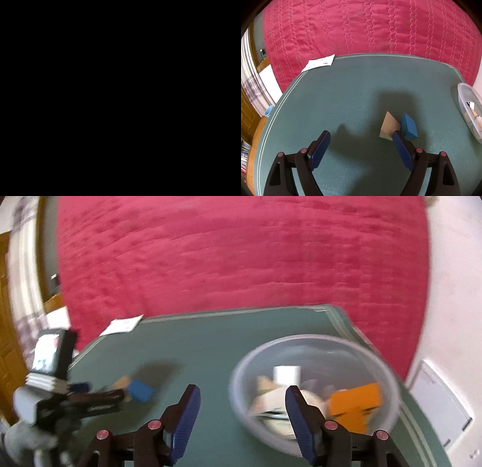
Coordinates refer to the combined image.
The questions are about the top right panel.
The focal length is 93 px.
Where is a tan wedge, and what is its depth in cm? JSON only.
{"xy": [389, 124], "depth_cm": 11.8}
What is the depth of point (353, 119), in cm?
15.7
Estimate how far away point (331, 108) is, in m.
0.177
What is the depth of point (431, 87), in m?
0.198
